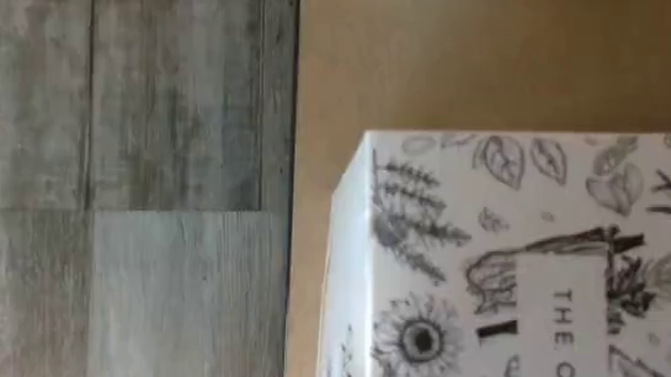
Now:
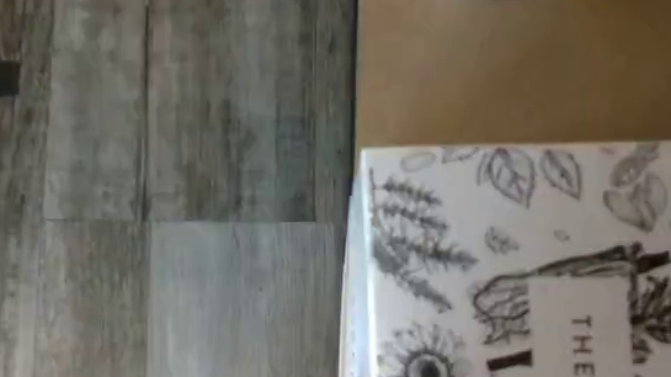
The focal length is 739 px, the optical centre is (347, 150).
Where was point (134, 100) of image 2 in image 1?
[79, 88]
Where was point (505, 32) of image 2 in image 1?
[444, 21]
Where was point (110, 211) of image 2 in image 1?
[52, 200]
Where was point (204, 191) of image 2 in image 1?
[150, 180]
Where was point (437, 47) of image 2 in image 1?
[378, 35]
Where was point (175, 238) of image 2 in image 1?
[119, 227]
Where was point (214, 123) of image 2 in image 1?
[160, 112]
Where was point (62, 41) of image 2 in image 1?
[5, 28]
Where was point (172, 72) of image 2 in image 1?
[118, 60]
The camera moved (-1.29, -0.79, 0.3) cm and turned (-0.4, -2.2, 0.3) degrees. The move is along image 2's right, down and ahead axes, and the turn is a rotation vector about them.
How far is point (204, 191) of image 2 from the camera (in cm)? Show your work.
Same point in image 1: (150, 180)
Lens distortion: small
Without the rotation = (150, 180) rotated by (0.4, 2.2, -0.3) degrees = (180, 176)
Shift in x = 180 - 204 = -24 px
Pixels from centre = 180 - 347 = -167 px
Depth = (focal length * move right - pixels from centre * move ahead) / shift = (739 * (-1.29) - (-167) * 0.3) / (-24) = (-953.31 - (-50.1)) / (-24) = -903.21 / (-24) = 37.6 cm
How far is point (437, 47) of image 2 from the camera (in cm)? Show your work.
Same point in image 1: (378, 35)
Lens distortion: small
Without the rotation = (378, 35) rotated by (0.4, 2.2, -0.3) degrees = (406, 29)
Shift in x = 406 - 437 = -31 px
Pixels from centre = 406 - 347 = 59 px
Depth = (focal length * move right - pixels from centre * move ahead) / shift = (739 * (-1.29) - 59 * 0.3) / (-31) = (-953.31 - 17.7) / (-31) = -971.01 / (-31) = 31.3 cm
